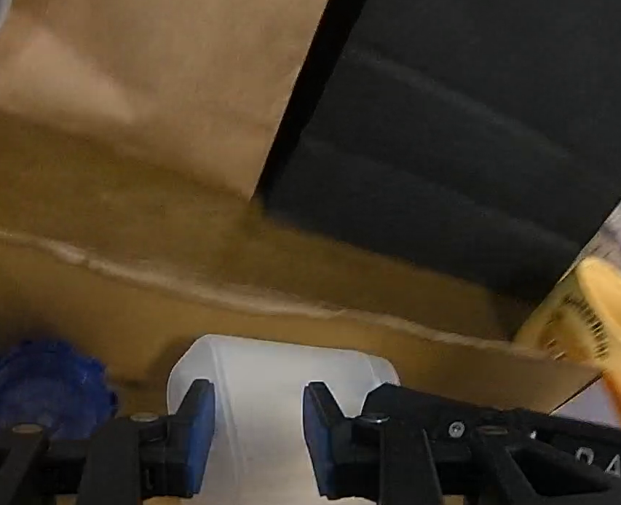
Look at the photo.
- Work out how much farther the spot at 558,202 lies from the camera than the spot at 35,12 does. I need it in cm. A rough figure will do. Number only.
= 7
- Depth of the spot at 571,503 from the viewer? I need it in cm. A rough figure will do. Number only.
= 7
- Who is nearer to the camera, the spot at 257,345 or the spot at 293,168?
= spot at 257,345
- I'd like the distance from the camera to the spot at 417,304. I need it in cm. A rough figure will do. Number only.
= 36
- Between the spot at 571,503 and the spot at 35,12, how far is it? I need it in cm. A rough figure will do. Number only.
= 37
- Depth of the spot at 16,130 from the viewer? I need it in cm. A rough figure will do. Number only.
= 31
